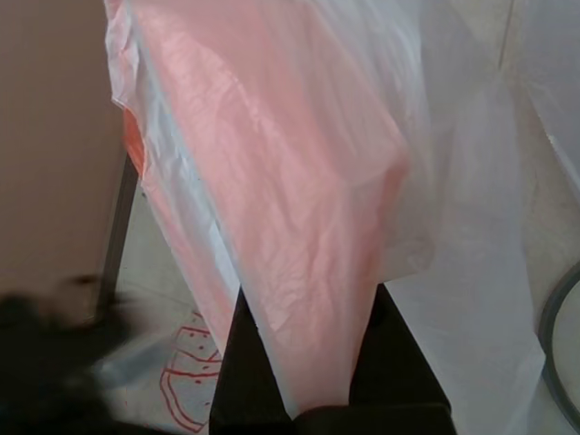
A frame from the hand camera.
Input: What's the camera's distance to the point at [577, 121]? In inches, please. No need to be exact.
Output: 15 inches
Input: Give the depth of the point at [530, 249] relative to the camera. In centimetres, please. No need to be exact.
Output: 53 centimetres
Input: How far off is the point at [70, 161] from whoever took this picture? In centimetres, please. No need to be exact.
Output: 73 centimetres
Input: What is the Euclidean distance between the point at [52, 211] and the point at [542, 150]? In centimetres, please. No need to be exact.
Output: 72 centimetres
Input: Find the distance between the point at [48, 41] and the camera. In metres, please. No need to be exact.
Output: 0.67 metres
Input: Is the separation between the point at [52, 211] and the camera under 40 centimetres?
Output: No
